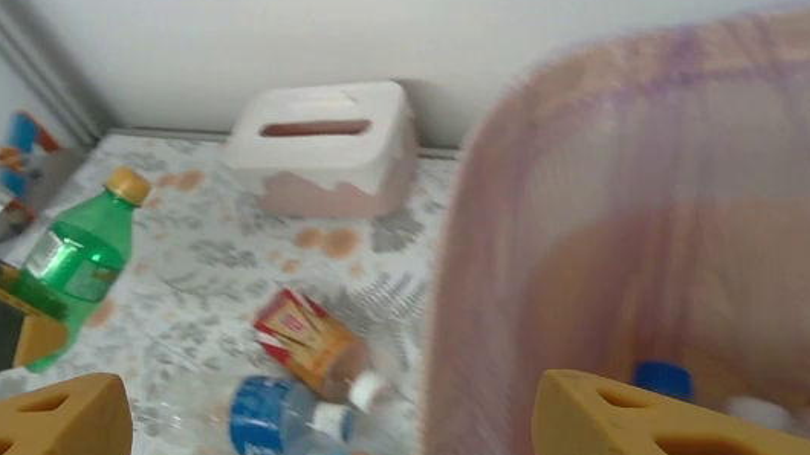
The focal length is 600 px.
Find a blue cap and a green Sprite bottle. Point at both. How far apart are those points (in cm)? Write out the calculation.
Blue cap: at (664, 382), depth ≈ 33.2 cm
Green Sprite bottle: at (75, 254), depth ≈ 42.4 cm
Gap in the image plane ≈ 37.1 cm
Depth gap = 42.4 - 33.2 = 9.2 cm
Total distance = √(gap in the image plane² + depth gap²) = √(37.1² + 9.2²) = 38.2 cm
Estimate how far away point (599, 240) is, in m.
0.304
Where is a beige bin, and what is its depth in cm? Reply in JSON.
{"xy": [633, 261], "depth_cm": 32.2}
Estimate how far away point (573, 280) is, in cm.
31.0
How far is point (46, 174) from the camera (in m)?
0.955
